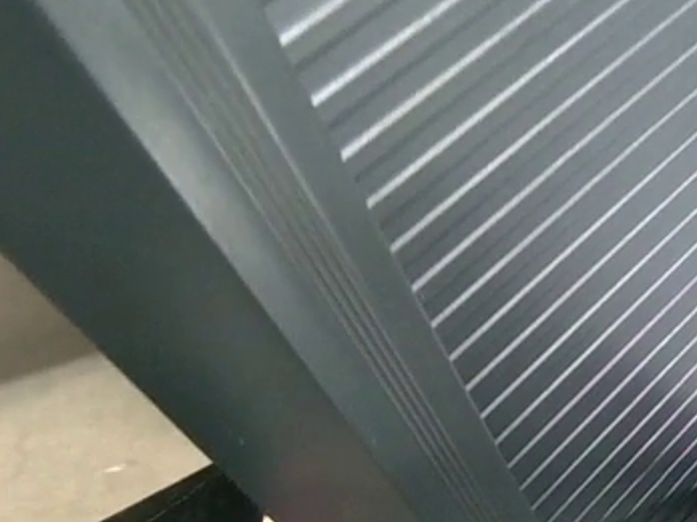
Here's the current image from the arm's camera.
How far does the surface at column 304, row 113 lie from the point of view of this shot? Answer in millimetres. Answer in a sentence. It's about 64 millimeters away.
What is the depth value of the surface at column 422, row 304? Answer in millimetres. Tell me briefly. Somewhere near 77 millimeters.
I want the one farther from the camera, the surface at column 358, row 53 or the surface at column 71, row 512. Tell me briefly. The surface at column 71, row 512, by depth.
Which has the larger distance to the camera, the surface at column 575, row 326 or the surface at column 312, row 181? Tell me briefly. The surface at column 575, row 326, by depth.
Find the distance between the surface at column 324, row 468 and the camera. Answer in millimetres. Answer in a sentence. I'd estimate 83 millimeters.
